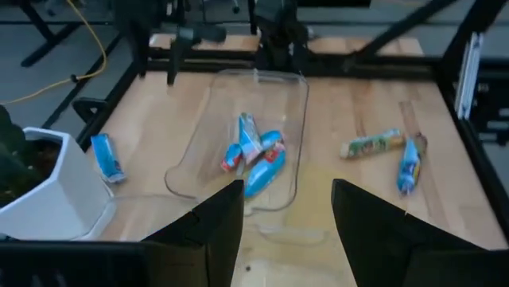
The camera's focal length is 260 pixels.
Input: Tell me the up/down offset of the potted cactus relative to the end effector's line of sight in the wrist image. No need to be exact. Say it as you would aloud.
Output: Down eleven centimetres.
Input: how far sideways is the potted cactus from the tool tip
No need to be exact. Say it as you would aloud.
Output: Left twenty-six centimetres.
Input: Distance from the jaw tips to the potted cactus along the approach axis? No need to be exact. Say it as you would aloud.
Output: Seventeen centimetres.
